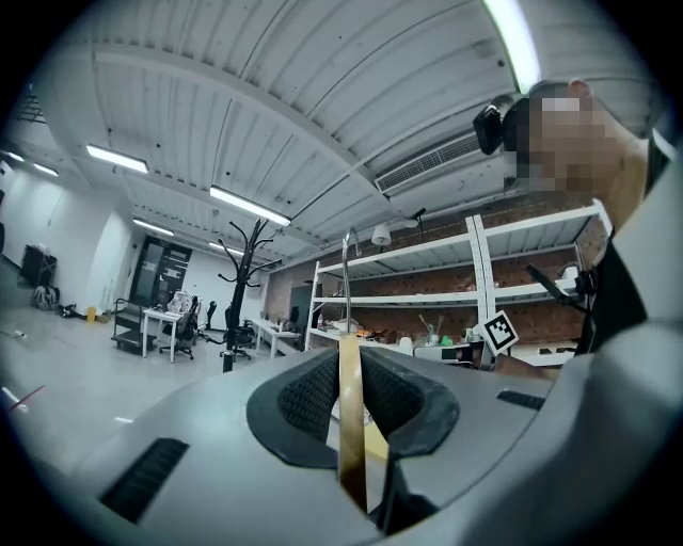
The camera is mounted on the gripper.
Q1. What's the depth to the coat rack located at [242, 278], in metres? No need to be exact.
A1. 0.8 meters.

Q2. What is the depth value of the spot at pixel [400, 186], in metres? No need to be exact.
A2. 1.6 meters.

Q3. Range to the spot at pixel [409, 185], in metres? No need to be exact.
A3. 1.6 meters.

